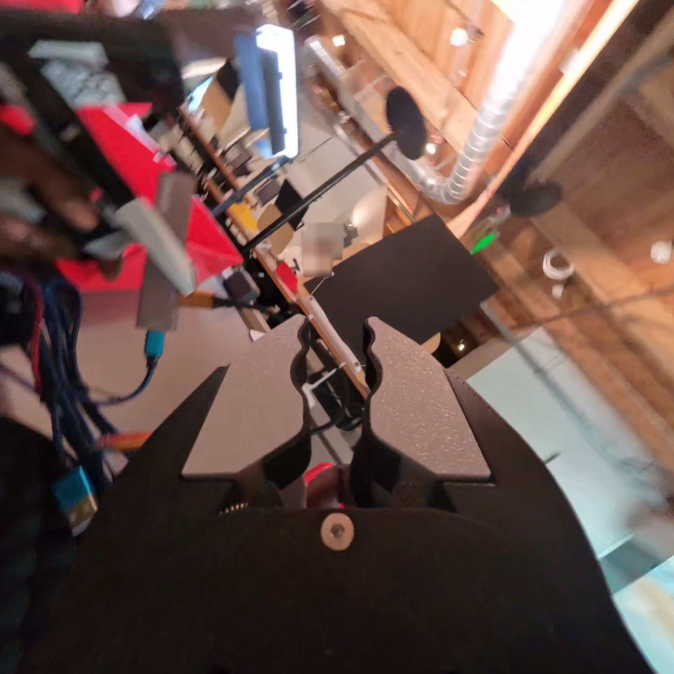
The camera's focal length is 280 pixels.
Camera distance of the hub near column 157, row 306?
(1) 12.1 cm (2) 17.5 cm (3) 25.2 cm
(2) 17.5 cm
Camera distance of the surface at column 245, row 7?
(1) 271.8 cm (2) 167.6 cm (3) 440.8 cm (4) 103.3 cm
(4) 103.3 cm
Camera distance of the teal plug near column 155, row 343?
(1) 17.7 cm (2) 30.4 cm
(1) 17.7 cm
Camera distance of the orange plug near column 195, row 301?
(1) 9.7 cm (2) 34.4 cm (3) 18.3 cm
(3) 18.3 cm
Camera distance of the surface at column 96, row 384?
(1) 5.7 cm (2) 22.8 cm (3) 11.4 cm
(2) 22.8 cm
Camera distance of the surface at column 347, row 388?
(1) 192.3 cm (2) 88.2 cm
(1) 192.3 cm
